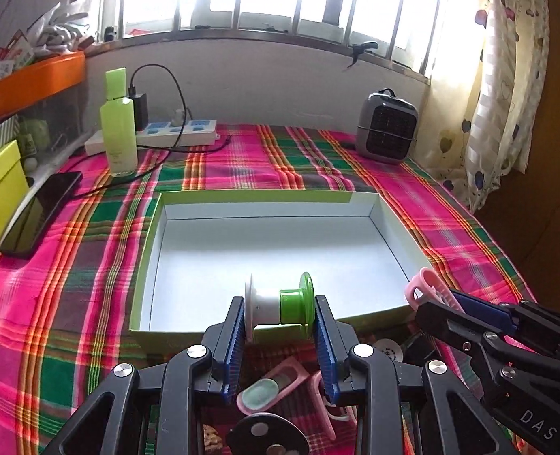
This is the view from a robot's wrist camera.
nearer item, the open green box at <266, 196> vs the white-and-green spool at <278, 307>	the white-and-green spool
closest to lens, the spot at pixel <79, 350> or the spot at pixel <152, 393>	the spot at pixel <152, 393>
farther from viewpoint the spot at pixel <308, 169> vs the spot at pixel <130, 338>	the spot at pixel <308, 169>
